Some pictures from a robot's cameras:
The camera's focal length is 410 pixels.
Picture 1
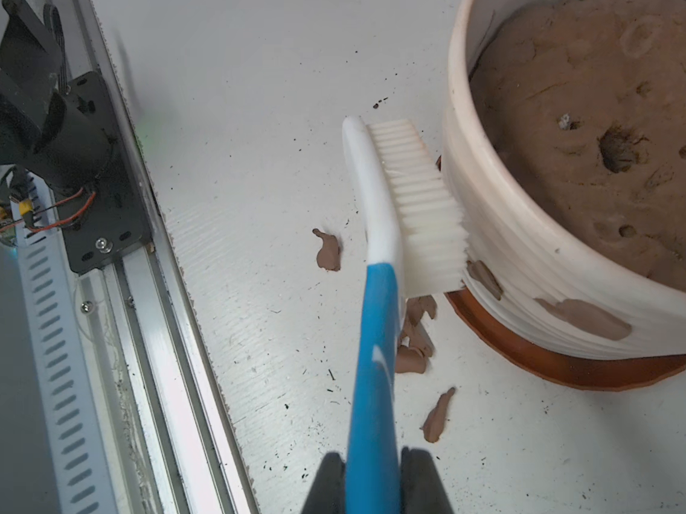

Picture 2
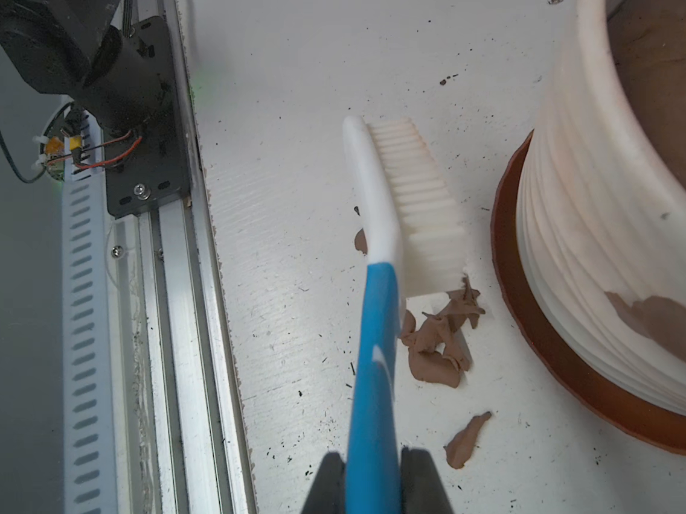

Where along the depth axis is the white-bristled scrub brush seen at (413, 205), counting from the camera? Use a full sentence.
The white-bristled scrub brush seen at (413, 205) appears at a camera distance of 12.6 centimetres.

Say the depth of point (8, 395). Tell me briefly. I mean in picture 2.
Point (8, 395) lies at roughly 30.2 centimetres from the camera.

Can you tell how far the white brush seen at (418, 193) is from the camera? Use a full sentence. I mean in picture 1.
The range from the camera to the white brush seen at (418, 193) is 13.3 centimetres.

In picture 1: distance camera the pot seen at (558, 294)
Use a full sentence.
The picture puts the pot seen at (558, 294) at a depth of 15.6 centimetres.

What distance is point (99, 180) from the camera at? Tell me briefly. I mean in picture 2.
Point (99, 180) has a depth from the camera of 34.0 centimetres.

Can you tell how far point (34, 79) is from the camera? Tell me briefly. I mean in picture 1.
Along the camera's viewing axis, point (34, 79) is 26.3 centimetres out.

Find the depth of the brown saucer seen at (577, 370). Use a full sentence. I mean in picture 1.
In camera coordinates, the brown saucer seen at (577, 370) has a depth of 27.5 centimetres.

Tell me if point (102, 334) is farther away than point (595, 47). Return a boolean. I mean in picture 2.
true

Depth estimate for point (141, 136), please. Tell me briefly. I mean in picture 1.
The z-distance from the camera to point (141, 136) is 37.0 centimetres.

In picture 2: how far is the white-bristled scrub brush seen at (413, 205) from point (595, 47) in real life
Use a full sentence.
A straight line from point (595, 47) to the white-bristled scrub brush seen at (413, 205) would be 6.4 centimetres long.

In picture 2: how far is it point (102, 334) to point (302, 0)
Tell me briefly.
The 3D distance between point (102, 334) and point (302, 0) comes to 31.4 centimetres.

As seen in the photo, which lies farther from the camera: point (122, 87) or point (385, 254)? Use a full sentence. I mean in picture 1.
When point (122, 87) and point (385, 254) are compared by camera distance, the farther is point (122, 87).

